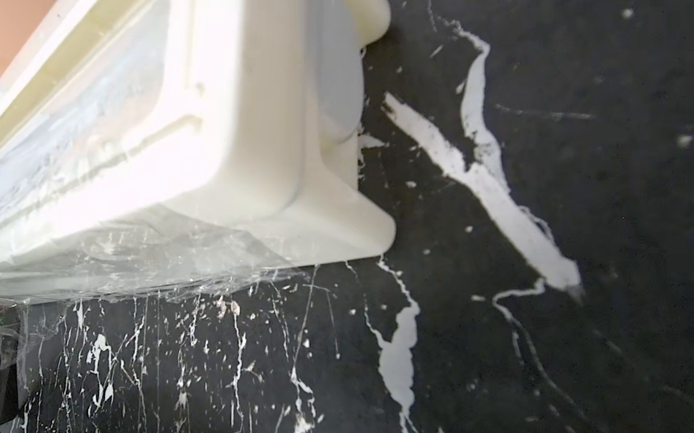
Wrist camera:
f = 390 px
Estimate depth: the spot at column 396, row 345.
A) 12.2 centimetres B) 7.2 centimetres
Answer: A) 12.2 centimetres
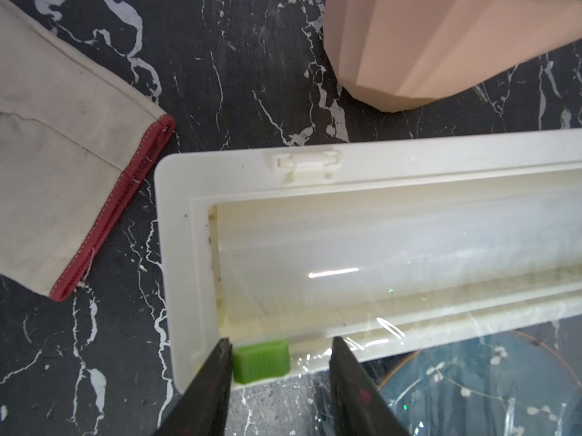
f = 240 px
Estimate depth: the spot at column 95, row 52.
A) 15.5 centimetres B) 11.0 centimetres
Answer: A) 15.5 centimetres
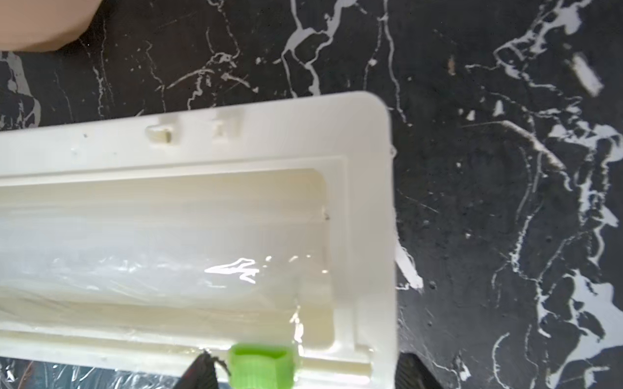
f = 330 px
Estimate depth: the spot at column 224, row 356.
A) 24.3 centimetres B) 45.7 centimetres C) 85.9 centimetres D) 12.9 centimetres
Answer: D) 12.9 centimetres
